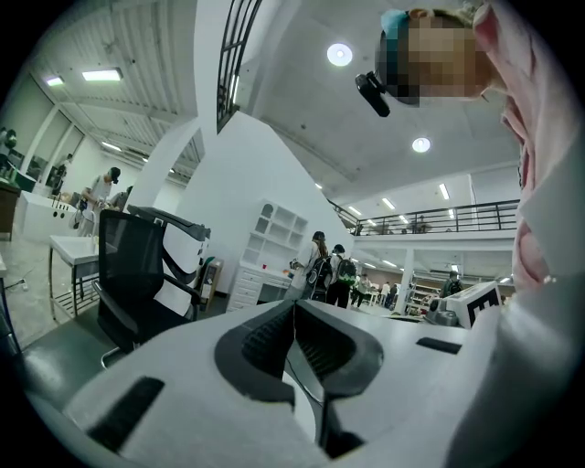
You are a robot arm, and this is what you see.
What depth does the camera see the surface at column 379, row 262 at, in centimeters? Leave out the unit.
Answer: 581.7
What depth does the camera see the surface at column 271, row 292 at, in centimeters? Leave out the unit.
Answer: 247.5
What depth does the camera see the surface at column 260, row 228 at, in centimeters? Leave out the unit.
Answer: 229.0
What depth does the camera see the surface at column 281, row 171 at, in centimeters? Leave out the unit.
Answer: 266.5
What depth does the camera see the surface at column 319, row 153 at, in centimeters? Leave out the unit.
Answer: 572.0
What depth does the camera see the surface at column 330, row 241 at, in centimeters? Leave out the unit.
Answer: 311.1
